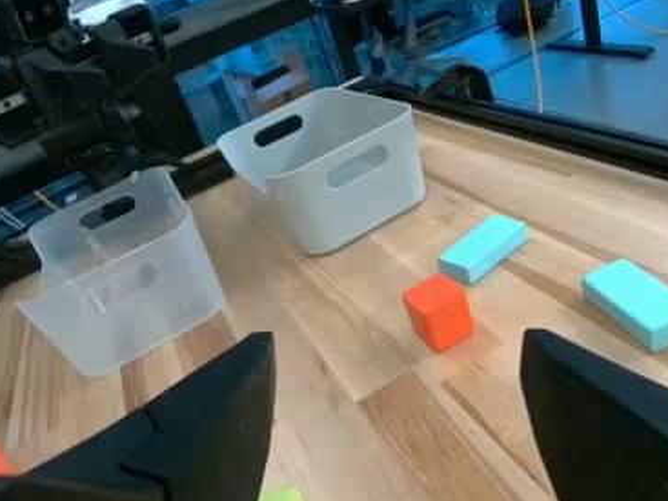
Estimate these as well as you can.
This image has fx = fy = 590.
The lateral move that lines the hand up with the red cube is 1.5 inches right.
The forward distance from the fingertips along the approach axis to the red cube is 8.4 inches.
